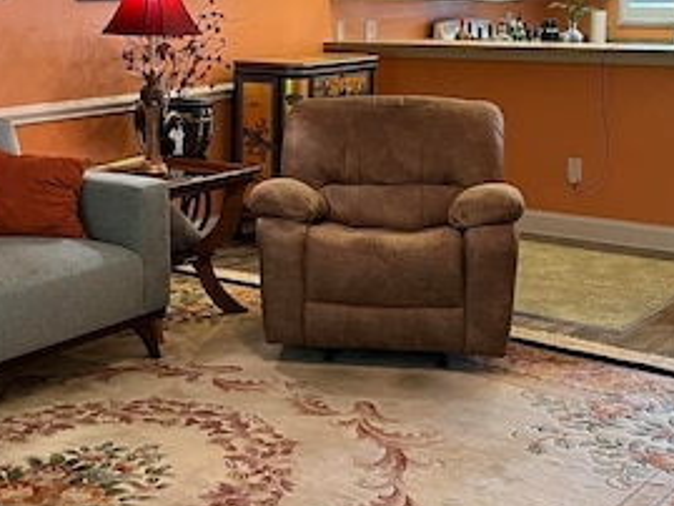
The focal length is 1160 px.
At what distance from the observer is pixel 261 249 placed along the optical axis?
171 inches

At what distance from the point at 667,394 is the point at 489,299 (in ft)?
2.19

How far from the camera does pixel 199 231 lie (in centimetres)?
521

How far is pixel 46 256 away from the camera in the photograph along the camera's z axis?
157 inches

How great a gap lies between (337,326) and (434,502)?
3.66 feet

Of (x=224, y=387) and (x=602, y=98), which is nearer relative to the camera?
(x=224, y=387)

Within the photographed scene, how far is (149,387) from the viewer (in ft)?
13.5

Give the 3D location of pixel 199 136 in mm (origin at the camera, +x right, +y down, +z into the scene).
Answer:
(-670, -566, 5604)

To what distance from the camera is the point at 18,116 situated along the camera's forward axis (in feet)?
16.8

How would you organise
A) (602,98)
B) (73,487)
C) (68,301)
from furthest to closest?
(602,98) → (68,301) → (73,487)

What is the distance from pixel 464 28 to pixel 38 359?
204 inches

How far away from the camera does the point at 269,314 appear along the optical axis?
14.4 ft

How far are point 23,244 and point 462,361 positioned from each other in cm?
168

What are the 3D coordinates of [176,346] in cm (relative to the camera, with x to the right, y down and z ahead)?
(-63, 37, 456)

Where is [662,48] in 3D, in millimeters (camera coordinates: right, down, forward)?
(1678, -1071, 6236)

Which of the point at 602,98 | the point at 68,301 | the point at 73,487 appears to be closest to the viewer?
the point at 73,487

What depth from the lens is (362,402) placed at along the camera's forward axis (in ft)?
13.2

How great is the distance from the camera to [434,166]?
15.1ft

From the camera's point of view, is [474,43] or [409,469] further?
[474,43]

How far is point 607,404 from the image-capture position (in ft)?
13.5

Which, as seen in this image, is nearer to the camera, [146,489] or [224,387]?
[146,489]

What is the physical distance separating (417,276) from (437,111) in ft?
2.52

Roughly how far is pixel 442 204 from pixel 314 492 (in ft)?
5.16
